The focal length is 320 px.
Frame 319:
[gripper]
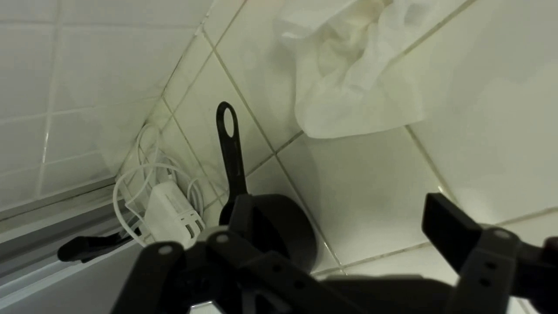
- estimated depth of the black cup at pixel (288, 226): 9.5 inches
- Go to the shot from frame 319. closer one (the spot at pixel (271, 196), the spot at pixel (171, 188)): The spot at pixel (271, 196)
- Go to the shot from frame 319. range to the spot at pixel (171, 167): 14.6 inches
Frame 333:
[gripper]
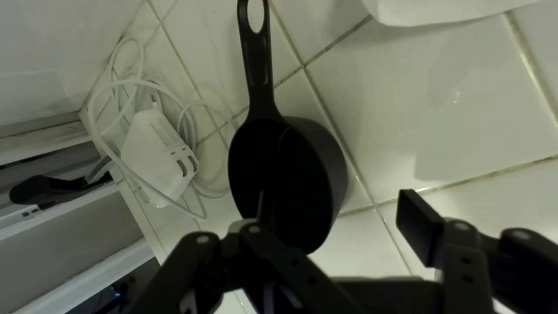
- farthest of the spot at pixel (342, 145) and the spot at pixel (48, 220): The spot at pixel (48, 220)
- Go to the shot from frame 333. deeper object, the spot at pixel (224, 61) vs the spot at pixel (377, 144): The spot at pixel (224, 61)
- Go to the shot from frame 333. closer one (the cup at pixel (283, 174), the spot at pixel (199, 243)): The spot at pixel (199, 243)
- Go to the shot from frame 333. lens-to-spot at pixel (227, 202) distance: 12.8 inches
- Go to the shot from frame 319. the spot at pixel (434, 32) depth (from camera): 6.6 inches
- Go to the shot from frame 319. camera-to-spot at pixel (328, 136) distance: 7.9 inches
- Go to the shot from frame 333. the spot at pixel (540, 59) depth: 5.7 inches
